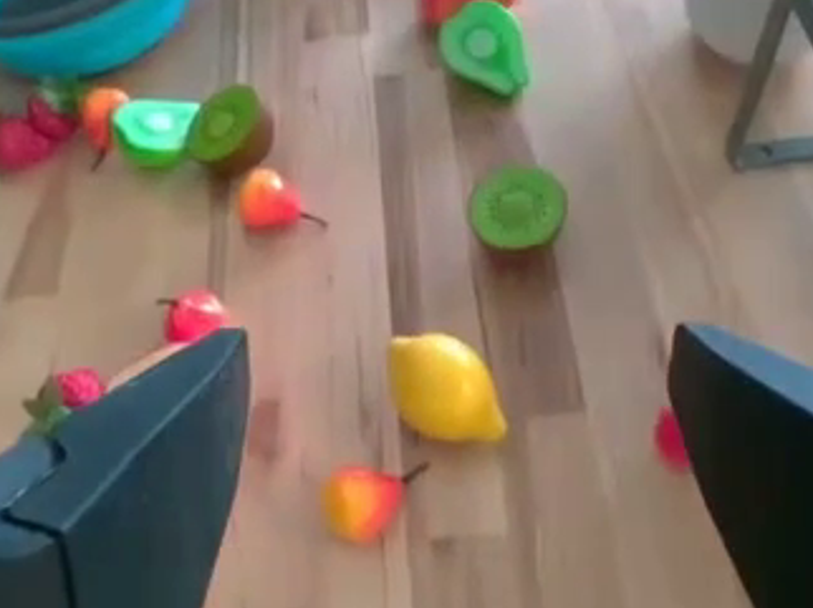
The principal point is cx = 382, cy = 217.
Prompt: so where's the lemon relative to the camera? x, y, z please, in centimetres, axes x right, y down, z forward.
Response: (2.0, 7.5, 35.5)

